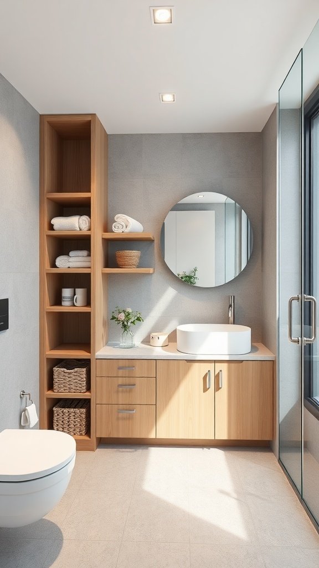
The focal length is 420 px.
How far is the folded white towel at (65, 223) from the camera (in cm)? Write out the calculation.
Edge pixels: (50, 223), (78, 222)
Real span ~ 20.9 cm
Span in the image = sqrt((78 - 50)**2 + (223 - 222)**2) = 28 px
Depth = focal length * real span / span in the image = 420 * 20.9 / 28 = 313.5 cm
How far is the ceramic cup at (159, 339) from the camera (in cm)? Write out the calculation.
Edge pixels: (149, 339), (168, 339)
Real span ~ 15.0 cm
Span in the image = 168 - 149 = 19 px
Depth = focal length * real span / span in the image = 420 * 15.0 / 19 = 331.6 cm
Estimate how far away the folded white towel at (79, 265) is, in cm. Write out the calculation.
Edge pixels: (68, 265), (91, 264)
Real span ~ 17.1 cm
Span in the image = sqrt((91 - 68)**2 + (265 - 264)**2) = 23 px
Depth = focal length * real span / span in the image = 420 * 17.1 / 23 = 312.3 cm
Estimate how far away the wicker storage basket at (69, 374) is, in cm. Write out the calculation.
Edge pixels: (52, 376), (90, 376)
Real span ~ 28.3 cm
Span in the image = 90 - 52 = 38 px
Depth = focal length * real span / span in the image = 420 * 28.3 / 38 = 312.8 cm
